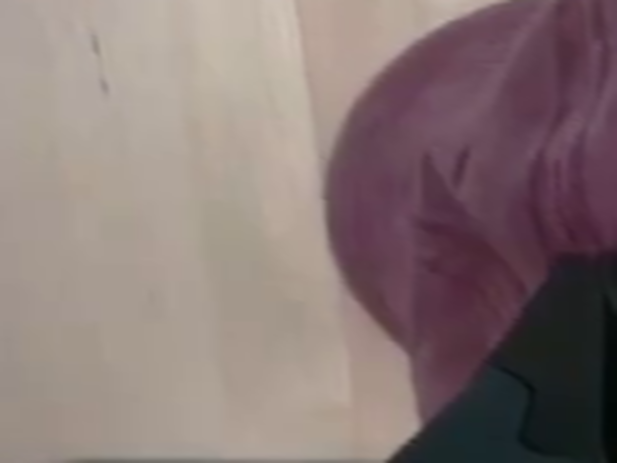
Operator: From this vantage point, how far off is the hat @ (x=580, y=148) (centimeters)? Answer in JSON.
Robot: {"value_cm": 10.8}
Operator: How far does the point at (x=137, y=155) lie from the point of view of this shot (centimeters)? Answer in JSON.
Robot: {"value_cm": 32.7}
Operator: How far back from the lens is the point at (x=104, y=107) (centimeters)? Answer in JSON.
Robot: {"value_cm": 32.6}
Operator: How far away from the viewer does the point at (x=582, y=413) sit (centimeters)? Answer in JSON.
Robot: {"value_cm": 6.4}
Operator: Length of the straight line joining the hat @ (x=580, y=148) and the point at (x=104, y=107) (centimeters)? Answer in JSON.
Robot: {"value_cm": 24.7}
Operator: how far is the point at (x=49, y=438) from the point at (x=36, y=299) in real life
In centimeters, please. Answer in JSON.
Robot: {"value_cm": 5.2}
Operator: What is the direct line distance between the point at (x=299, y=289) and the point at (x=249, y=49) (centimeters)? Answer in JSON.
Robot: {"value_cm": 9.5}
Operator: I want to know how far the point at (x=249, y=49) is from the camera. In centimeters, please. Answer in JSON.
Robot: {"value_cm": 32.3}
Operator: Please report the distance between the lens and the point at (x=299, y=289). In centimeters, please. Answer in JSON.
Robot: {"value_cm": 33.0}
